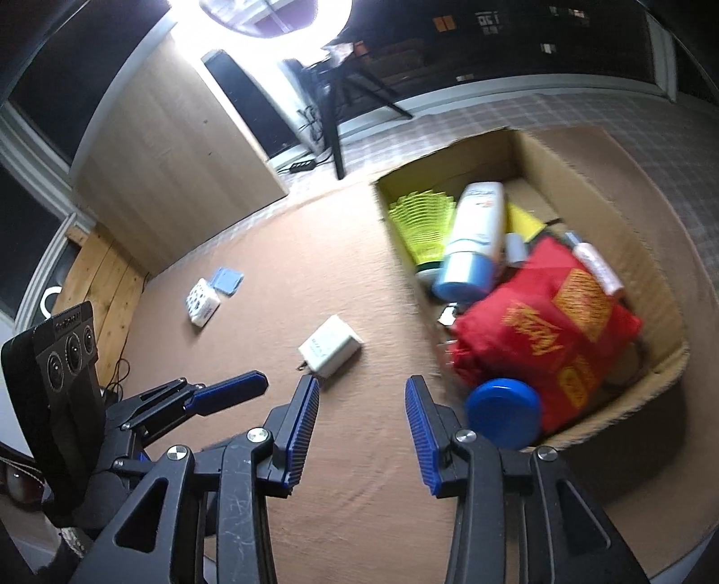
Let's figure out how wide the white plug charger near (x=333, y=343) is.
0.051 m.

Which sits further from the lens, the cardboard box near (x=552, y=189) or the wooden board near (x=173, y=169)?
The wooden board.

